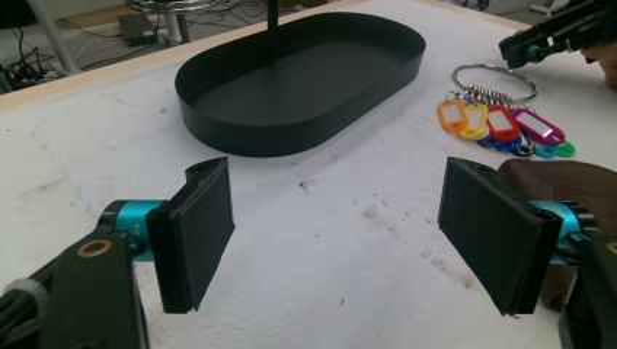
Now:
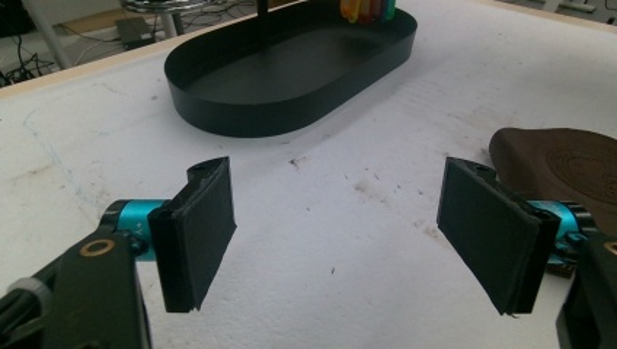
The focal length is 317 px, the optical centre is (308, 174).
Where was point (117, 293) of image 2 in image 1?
on the gripper
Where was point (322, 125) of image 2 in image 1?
[330, 146]
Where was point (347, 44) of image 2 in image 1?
[355, 60]
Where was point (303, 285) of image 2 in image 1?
[313, 316]
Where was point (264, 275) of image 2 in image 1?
[274, 304]
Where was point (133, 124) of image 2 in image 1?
[142, 138]
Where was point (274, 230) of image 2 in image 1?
[283, 257]
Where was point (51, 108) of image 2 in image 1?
[60, 118]
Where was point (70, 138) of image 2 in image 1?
[79, 152]
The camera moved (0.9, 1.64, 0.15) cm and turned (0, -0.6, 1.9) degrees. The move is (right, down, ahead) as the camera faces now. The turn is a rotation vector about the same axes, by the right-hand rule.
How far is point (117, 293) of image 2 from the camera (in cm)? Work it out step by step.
Same point in image 1: it moves with the camera, so can't triangulate
Depth by eye: about 5.3 cm
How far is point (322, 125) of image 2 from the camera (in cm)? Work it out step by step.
Same point in image 1: (330, 146)
Lens distortion: small
With the camera's turn undone = (330, 146) rotated by (0, 0.6, -1.9) degrees = (332, 145)
Disparity in y = 145 - 125 = 20 px
Pixels from centre = 145 - 174 = -29 px
Depth = (focal length * move down - pixels from centre * move ahead) / disparity = (317 * 1.64 - (-29) * 0.15) / 20 = (519.88 - (-4.35)) / 20 = 524.23 / 20 = 26.2 cm
